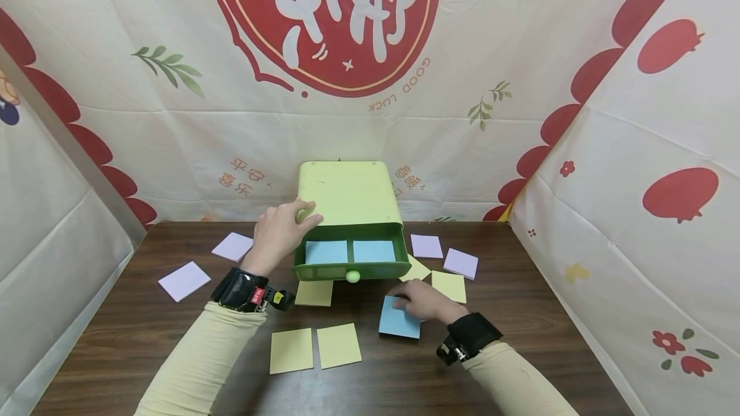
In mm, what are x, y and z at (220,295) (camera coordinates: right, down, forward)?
(-174, 122, 345)

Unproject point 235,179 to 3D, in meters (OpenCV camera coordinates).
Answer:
(-0.283, -0.073, 0.632)

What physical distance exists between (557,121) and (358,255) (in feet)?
2.123

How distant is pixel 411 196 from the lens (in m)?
0.729

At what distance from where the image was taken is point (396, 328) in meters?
0.526

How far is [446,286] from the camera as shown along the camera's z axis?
0.637 metres

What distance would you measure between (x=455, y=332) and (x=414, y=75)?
47.9 centimetres

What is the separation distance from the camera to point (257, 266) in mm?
369

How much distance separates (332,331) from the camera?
1.790ft

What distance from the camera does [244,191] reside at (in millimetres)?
662

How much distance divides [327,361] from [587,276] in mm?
546

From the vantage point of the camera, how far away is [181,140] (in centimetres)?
53.7

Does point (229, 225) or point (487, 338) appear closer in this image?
point (487, 338)

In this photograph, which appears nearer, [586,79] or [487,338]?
[487,338]

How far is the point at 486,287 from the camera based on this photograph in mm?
658

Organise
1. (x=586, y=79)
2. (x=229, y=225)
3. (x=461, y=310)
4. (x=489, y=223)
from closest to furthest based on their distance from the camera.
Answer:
(x=461, y=310), (x=586, y=79), (x=229, y=225), (x=489, y=223)

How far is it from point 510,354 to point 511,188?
19.52 inches

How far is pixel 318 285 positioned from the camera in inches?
24.30

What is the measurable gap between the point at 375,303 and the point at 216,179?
47.2 cm

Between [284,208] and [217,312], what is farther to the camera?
[284,208]

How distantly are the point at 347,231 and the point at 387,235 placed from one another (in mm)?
79

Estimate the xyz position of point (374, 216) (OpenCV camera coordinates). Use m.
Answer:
(0.028, 0.018, 0.506)

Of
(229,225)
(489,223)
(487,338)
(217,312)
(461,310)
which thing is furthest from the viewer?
(489,223)
